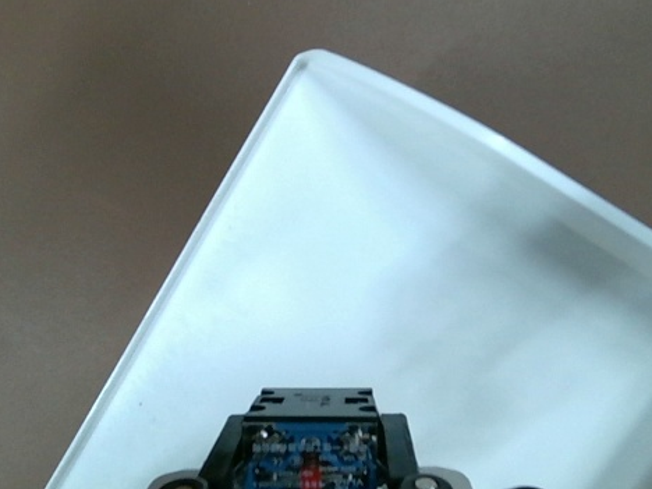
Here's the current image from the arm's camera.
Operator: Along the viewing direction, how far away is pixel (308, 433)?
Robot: around 0.135 metres
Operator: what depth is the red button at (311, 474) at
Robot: around 0.128 metres
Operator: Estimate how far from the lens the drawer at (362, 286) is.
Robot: around 0.252 metres
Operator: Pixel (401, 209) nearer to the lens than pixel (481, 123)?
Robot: yes
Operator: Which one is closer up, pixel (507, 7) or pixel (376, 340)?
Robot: pixel (376, 340)
